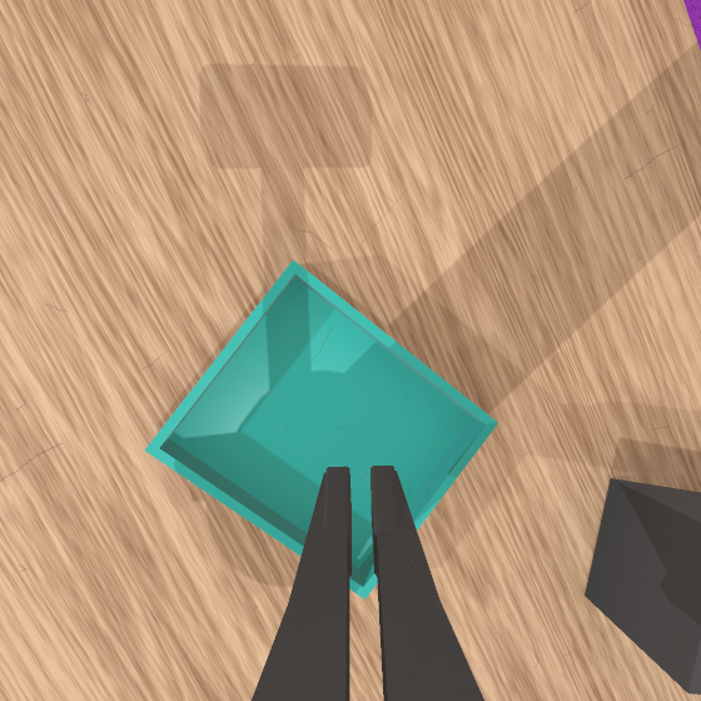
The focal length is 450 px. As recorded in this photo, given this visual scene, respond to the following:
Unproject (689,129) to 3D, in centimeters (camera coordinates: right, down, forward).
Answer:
(13.6, -8.9, 17.9)

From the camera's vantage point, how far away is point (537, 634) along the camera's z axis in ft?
0.609

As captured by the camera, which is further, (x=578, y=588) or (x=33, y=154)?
(x=578, y=588)

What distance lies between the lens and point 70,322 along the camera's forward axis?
15.4 cm

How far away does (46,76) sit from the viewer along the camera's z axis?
14.7cm

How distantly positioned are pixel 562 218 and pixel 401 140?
2.76 inches

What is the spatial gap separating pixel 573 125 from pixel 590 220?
1.45 inches

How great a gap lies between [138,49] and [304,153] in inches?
2.52

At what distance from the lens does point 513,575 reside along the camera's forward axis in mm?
182

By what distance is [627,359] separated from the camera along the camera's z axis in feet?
0.598

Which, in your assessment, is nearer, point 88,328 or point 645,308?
point 88,328

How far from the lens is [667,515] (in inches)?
6.12

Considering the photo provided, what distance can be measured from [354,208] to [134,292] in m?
0.084

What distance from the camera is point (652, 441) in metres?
0.186

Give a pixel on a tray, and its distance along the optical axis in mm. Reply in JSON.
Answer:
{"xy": [318, 418], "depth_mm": 164}

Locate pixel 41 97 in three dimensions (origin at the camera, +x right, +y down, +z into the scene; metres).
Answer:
(-0.102, -0.084, 0.148)

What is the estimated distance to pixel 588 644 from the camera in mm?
189
